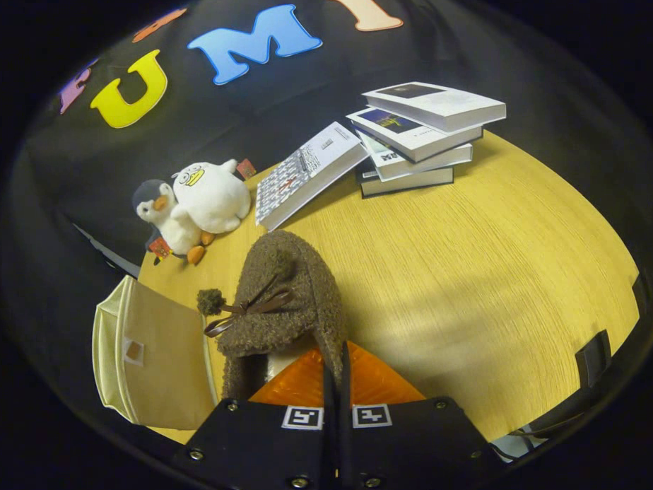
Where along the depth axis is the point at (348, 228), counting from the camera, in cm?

37.5 cm

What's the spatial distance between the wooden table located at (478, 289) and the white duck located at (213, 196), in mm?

505 mm

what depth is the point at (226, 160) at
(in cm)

68.2 cm

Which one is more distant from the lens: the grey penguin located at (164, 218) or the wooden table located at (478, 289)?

The grey penguin

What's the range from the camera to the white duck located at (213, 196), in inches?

17.5 in

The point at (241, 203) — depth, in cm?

50.3 cm

